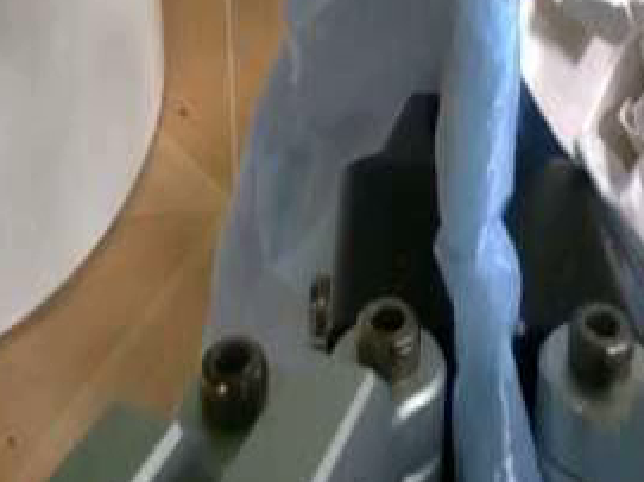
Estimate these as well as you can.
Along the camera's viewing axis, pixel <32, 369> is 488 mm out.
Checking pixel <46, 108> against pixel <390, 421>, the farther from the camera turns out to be pixel <46, 108>.
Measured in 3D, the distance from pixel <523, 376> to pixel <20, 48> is 324 mm.
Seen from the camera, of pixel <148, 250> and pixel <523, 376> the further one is pixel <148, 250>.
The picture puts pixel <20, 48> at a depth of 366 mm.
